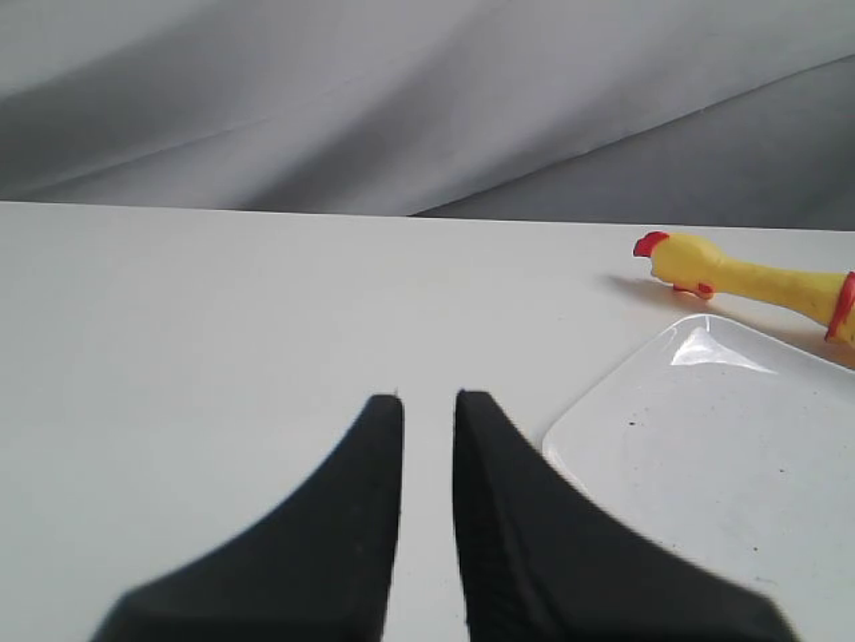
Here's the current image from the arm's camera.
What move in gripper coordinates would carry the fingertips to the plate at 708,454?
6.4 in to the right, 6.0 in down, 8.9 in forward
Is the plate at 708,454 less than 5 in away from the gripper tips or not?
No
